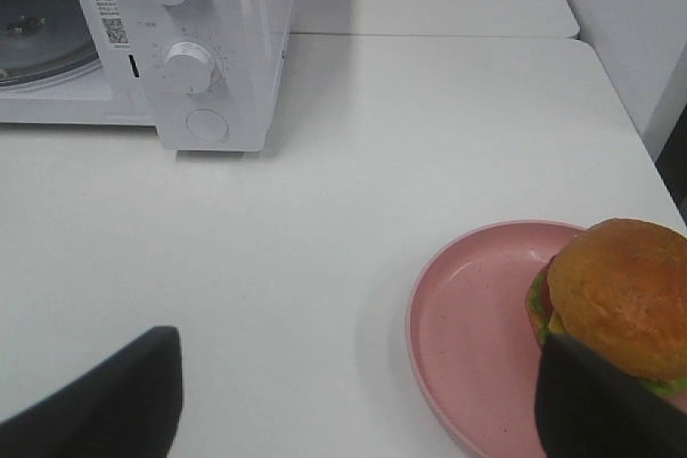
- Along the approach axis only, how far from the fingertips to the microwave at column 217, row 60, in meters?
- Approx. 0.365 meters
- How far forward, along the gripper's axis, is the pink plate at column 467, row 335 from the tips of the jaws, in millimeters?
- Approx. 240 millimeters
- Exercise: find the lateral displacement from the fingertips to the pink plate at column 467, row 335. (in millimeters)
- 76 millimeters right
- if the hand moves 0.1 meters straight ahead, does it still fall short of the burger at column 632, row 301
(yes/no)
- Yes
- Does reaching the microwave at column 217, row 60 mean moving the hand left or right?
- Left
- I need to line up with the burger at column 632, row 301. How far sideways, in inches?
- 6.1 inches right
